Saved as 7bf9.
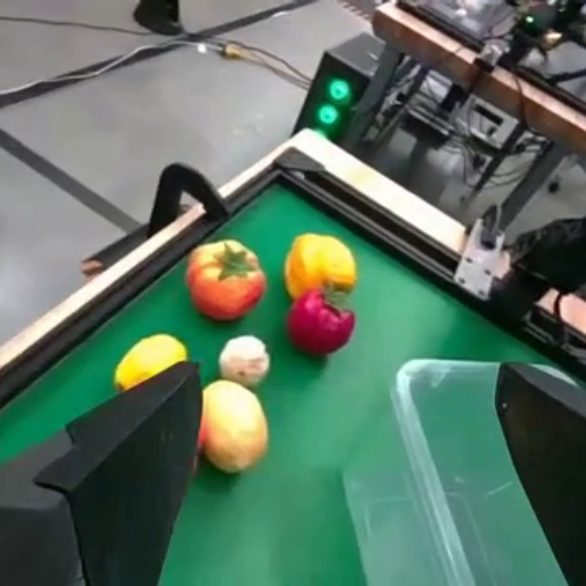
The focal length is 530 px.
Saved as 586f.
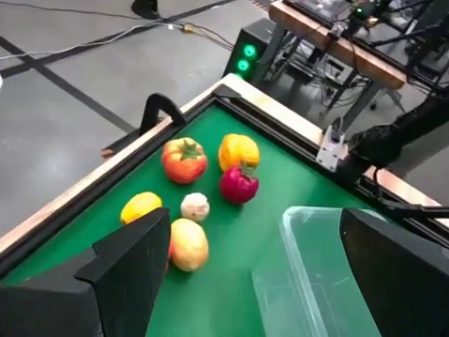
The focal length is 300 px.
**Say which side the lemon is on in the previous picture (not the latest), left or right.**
left

